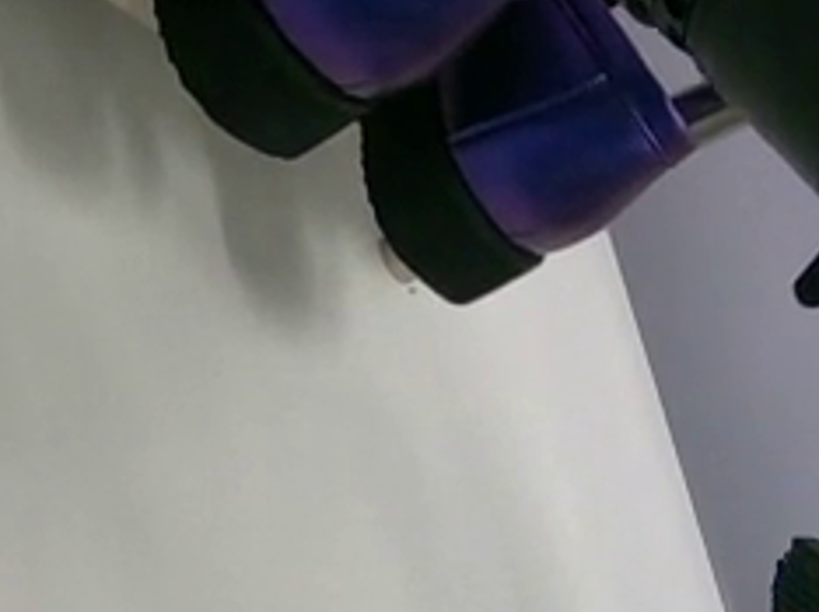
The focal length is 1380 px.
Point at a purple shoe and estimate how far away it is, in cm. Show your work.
Location: (544, 131)
Edges: (392, 248), (639, 53)
Span in pixels = sqrt((639 - 392)^2 + (248 - 53)^2) = 315 px
Real span: about 11.1 cm
Depth = focal length * real span / span in pixels = 1380 * 11.1 / 315 = 48.6 cm
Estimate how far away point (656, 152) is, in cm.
45.3
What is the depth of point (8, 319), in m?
0.401
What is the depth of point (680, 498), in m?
0.814
